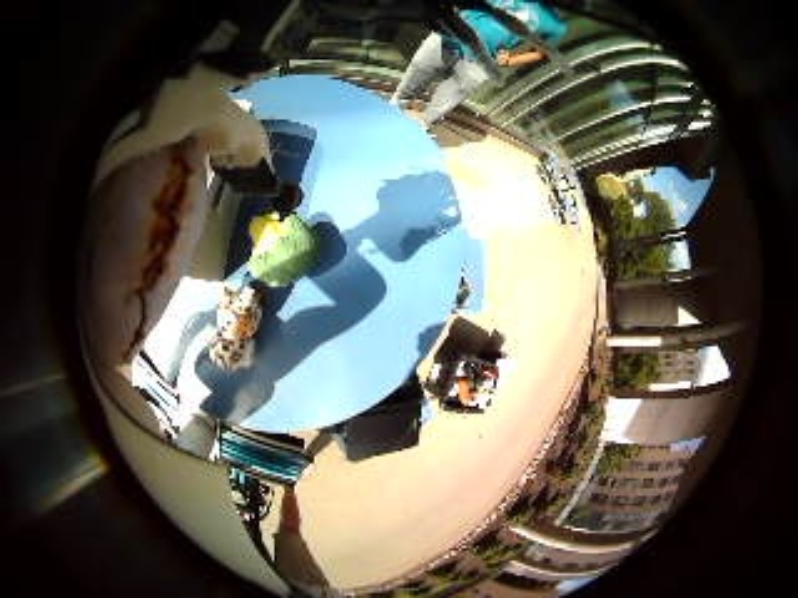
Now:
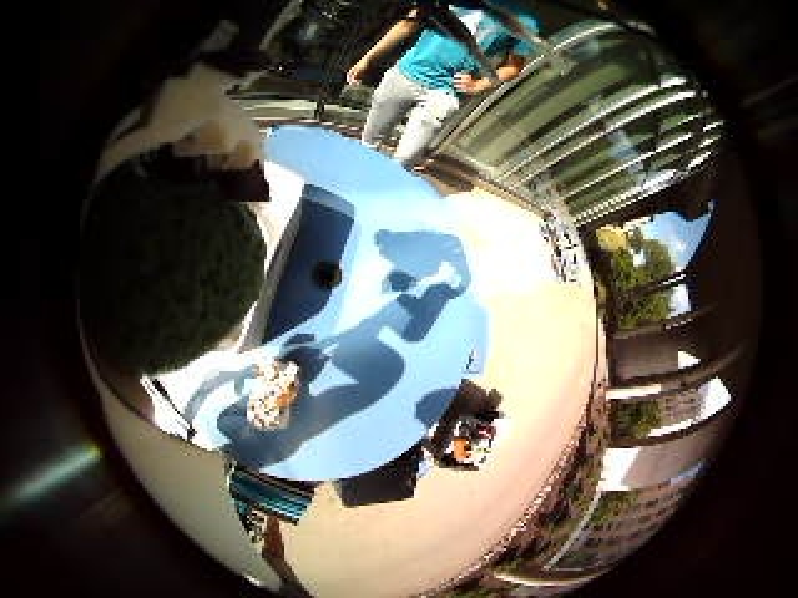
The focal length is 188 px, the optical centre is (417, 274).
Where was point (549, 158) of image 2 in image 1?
[541, 95]
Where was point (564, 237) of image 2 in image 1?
[562, 179]
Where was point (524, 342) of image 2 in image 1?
[524, 282]
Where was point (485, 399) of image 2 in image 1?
[486, 340]
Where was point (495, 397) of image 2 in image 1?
[496, 338]
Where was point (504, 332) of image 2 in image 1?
[503, 271]
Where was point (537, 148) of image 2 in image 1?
[527, 83]
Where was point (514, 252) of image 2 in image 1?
[510, 191]
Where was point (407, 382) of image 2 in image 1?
[389, 303]
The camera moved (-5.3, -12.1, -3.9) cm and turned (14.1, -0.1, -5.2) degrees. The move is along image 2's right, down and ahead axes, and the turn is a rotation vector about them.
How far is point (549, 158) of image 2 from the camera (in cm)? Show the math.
Match in image 1: (541, 95)
Lens distortion: too large to triangulate
Estimated depth ≈ 207.0 cm
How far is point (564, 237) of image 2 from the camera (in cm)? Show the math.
Match in image 1: (562, 179)
Lens distortion: too large to triangulate
Estimated depth ≈ 392.7 cm
